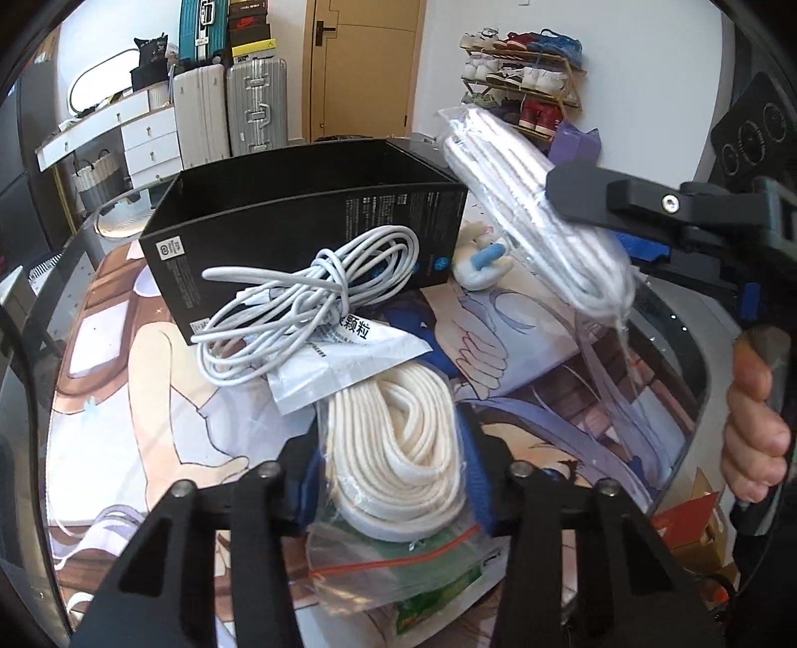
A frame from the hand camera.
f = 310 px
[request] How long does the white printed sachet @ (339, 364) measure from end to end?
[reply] 5.9cm
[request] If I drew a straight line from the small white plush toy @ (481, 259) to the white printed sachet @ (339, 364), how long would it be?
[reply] 12.3cm
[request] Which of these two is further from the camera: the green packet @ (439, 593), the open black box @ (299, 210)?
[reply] the open black box
